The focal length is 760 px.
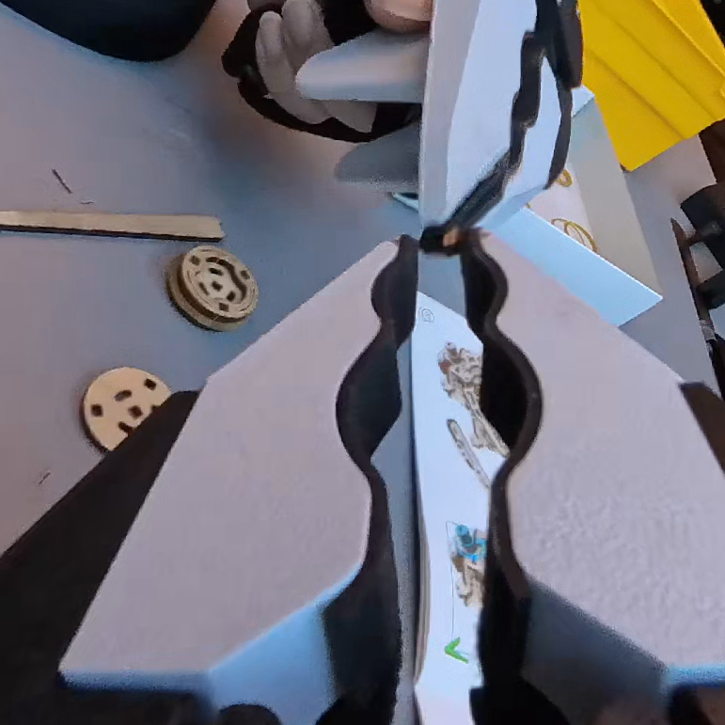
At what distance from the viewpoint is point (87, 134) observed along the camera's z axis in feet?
0.803

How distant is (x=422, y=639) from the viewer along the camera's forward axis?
0.227 m

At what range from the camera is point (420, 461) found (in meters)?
0.263

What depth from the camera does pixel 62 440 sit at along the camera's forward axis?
0.638 feet

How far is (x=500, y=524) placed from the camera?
0.255ft
